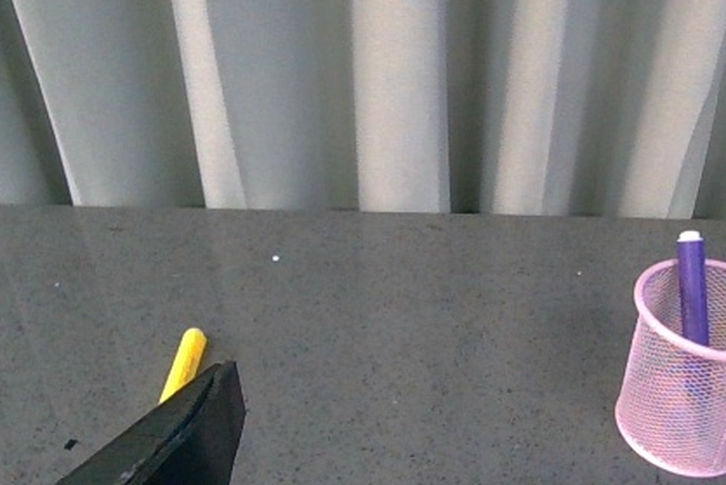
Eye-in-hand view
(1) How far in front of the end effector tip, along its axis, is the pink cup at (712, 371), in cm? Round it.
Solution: The pink cup at (712, 371) lies ahead of the gripper tips, along the gripper axis, by 20 centimetres.
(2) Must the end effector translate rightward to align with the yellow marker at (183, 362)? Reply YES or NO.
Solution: NO
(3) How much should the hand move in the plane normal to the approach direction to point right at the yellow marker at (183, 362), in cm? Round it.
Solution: The sideways and vertical offset from the gripper's axis to the yellow marker at (183, 362) is 18 centimetres to the left and 22 centimetres down.
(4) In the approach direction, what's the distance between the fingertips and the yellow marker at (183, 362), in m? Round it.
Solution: Along the tool axis, the yellow marker at (183, 362) sits beyond the tool tip by 0.28 metres.
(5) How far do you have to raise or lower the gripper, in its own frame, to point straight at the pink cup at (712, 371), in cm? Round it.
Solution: The up/down move of the end effector in its own frame that lines it up with the pink cup at (712, 371) is 16 centimetres down.
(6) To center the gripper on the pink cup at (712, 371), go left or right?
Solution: Measured against the claw, the pink cup at (712, 371) lies right.
